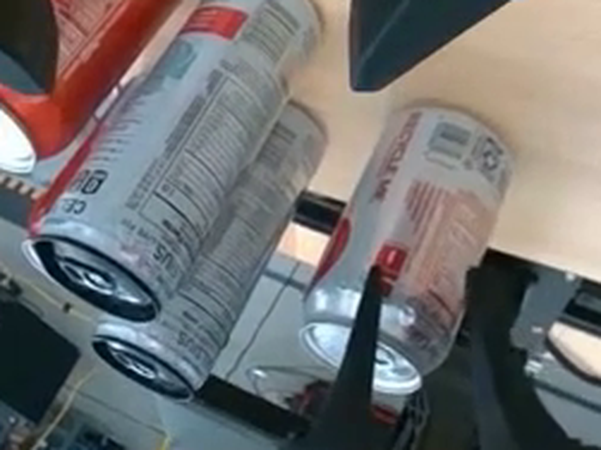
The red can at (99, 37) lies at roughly 31.5 cm from the camera.
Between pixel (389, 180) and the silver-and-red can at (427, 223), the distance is 3.0 cm.
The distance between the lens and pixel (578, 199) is 38.1 cm.
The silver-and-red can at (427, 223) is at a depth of 33.9 cm.
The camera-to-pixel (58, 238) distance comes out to 28.3 cm.
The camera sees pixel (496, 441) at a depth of 27.7 cm.
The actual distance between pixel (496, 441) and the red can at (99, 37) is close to 21.9 cm.
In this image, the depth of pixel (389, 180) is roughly 35.6 cm.
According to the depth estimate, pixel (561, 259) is 42.4 cm from the camera.
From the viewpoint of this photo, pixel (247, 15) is 32.9 cm away.
